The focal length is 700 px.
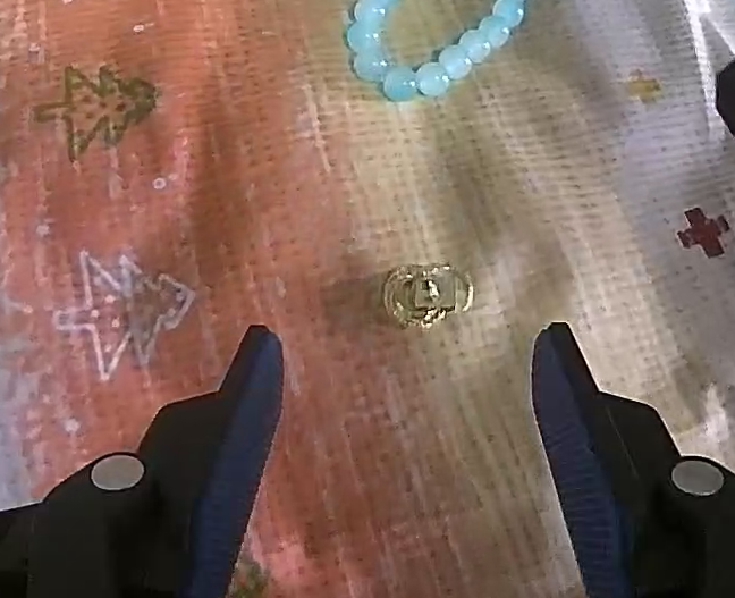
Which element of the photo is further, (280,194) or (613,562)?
(280,194)

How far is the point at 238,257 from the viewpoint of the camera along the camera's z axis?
20.5 cm

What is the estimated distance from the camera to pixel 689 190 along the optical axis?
22.6 cm

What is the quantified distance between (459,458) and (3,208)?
15.8cm

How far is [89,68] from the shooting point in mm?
217

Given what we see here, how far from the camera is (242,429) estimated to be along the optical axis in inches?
4.00

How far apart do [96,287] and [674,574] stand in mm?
174

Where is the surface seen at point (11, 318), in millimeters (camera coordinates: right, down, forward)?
(-105, 9, 189)

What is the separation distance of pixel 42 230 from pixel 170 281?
0.045m

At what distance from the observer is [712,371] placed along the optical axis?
20.6cm

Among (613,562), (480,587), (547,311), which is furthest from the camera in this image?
(547,311)

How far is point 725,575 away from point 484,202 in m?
0.165

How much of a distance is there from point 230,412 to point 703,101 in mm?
221

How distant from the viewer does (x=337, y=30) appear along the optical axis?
0.231 metres

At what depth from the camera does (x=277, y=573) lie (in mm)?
182

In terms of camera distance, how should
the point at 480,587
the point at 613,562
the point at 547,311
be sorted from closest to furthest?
1. the point at 613,562
2. the point at 480,587
3. the point at 547,311

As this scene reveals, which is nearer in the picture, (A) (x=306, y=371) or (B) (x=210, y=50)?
(A) (x=306, y=371)

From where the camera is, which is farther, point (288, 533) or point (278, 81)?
point (278, 81)

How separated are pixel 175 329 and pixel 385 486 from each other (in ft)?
0.243

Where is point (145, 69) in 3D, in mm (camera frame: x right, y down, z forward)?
(-77, -75, 220)

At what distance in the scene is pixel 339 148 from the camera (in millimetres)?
218

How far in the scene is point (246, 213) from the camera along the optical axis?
20.9cm

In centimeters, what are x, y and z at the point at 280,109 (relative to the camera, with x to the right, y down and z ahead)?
(-2.9, -6.1, 22.0)
